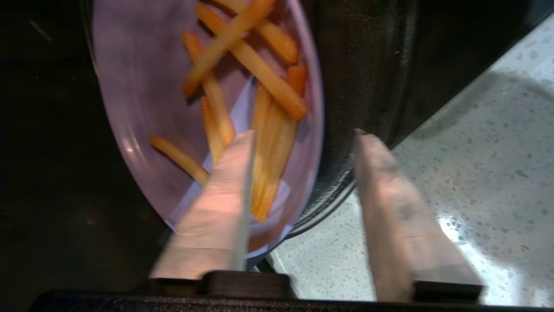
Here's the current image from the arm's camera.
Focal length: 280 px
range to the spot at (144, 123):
0.198 meters.
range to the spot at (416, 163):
0.166 meters.
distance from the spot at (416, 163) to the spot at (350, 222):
0.064 meters.
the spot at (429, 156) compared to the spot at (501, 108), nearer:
The spot at (501, 108).
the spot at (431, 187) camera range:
0.164 meters.
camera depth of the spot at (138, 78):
0.189 meters.
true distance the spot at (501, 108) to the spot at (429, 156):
0.041 meters.
